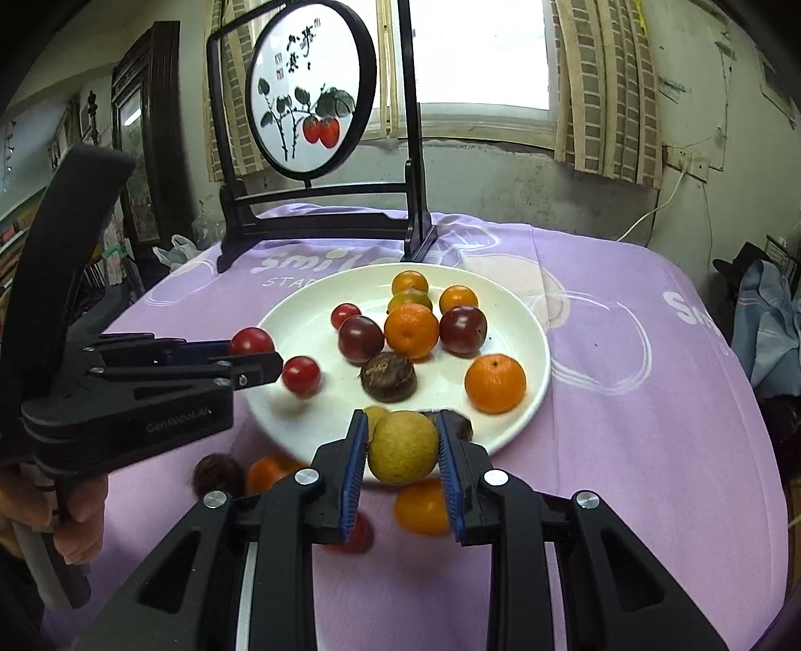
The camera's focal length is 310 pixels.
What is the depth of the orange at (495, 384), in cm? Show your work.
True size ≈ 4.2 cm
Opposite edges: (495, 354), (495, 414)
Apparent size = 414 − 354 = 60 px
Distance = focal length × true size / apparent size = 310 × 4.2 / 60 = 21.7 cm
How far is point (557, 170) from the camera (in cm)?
77.4
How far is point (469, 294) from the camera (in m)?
0.281
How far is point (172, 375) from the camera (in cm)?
9.5
